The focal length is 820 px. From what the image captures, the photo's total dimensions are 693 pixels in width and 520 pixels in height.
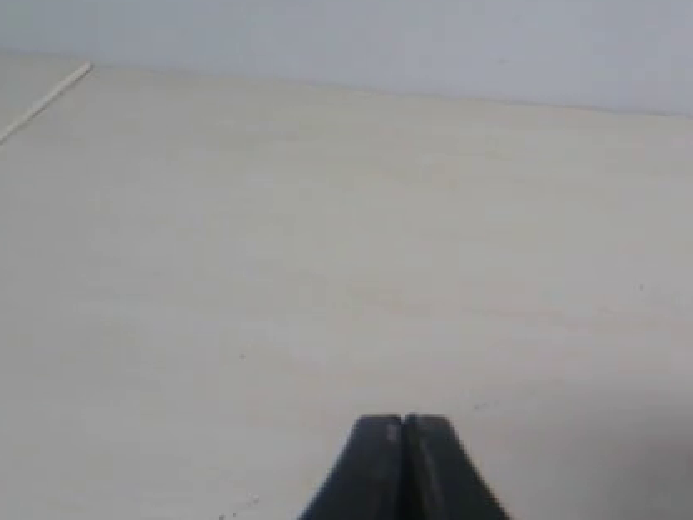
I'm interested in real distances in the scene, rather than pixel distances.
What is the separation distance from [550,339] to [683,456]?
0.091 meters

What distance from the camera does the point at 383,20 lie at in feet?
2.162

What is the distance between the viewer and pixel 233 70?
0.710 m

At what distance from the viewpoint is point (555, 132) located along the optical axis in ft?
2.062

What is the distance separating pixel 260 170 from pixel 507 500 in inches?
12.40

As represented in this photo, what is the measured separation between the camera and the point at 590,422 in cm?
37.3

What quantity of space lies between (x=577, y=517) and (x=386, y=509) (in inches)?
10.59

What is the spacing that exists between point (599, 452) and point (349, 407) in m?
0.115

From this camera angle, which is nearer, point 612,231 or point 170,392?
point 170,392

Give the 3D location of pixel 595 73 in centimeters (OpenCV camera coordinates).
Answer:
(20.2, -15.1, 65.1)

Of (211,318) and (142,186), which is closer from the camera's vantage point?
(211,318)

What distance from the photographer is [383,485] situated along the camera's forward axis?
0.093 meters

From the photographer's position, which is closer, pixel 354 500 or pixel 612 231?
pixel 354 500

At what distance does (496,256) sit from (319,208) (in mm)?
121

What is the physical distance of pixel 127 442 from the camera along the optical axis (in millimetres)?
370

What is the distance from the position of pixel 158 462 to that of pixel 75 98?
408 mm

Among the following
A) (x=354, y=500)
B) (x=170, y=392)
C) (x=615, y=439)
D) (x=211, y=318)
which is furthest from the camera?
(x=211, y=318)

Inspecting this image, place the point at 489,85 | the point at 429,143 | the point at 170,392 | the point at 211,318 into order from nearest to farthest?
the point at 170,392, the point at 211,318, the point at 429,143, the point at 489,85

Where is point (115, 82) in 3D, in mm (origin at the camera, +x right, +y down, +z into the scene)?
(-193, -150, 706)

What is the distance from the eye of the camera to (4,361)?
0.416 m

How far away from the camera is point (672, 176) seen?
567 mm

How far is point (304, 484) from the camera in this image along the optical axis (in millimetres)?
348

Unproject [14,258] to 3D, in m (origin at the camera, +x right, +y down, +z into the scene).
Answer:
(-0.191, -0.001, 0.489)
